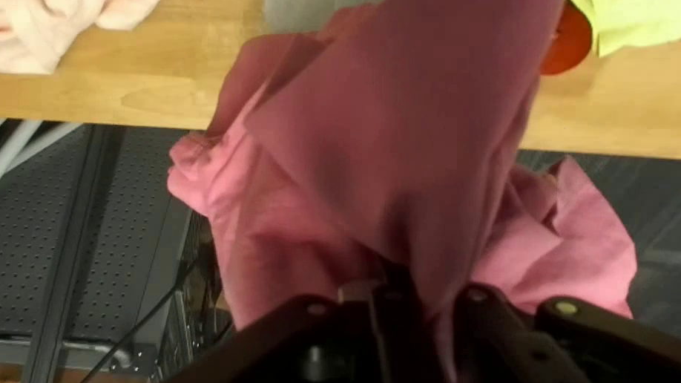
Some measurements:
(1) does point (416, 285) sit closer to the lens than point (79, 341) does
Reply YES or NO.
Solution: YES.
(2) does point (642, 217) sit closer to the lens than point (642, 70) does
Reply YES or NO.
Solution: NO.
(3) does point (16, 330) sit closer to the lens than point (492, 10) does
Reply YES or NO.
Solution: NO.
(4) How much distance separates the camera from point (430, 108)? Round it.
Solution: 0.16 meters.
